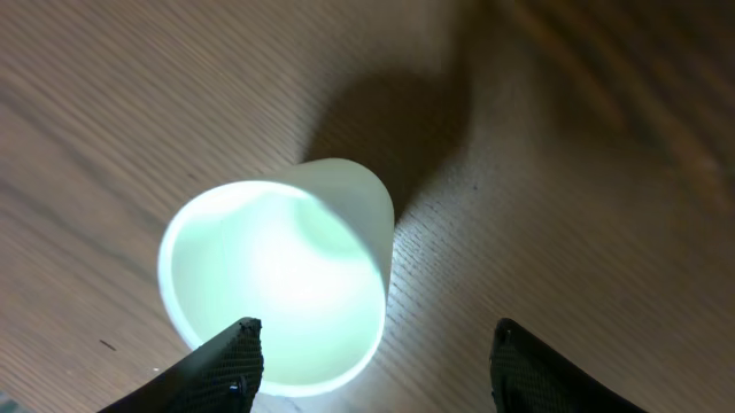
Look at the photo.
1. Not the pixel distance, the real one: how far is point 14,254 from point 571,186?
around 35cm
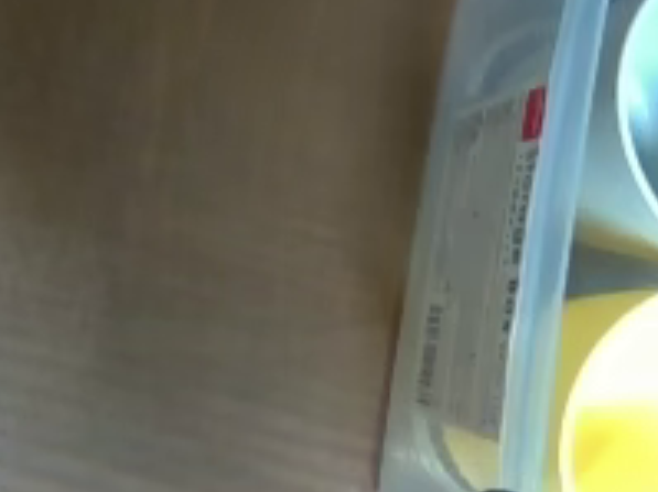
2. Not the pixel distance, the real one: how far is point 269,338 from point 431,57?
around 10cm
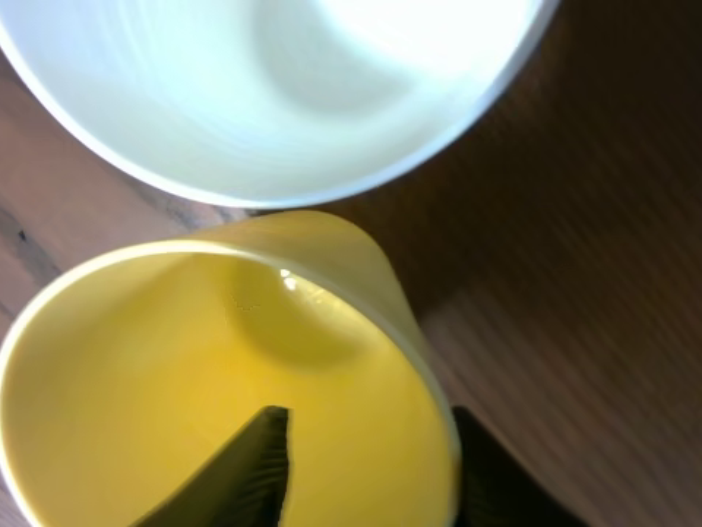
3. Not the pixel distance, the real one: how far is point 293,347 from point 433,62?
around 10cm
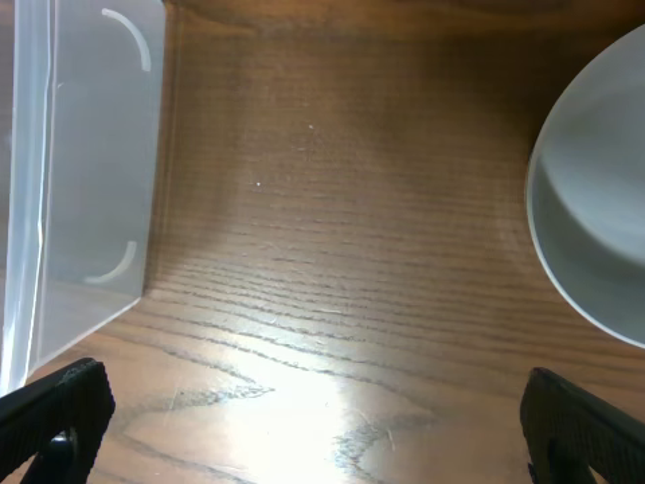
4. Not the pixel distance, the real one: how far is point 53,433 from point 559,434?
around 9cm
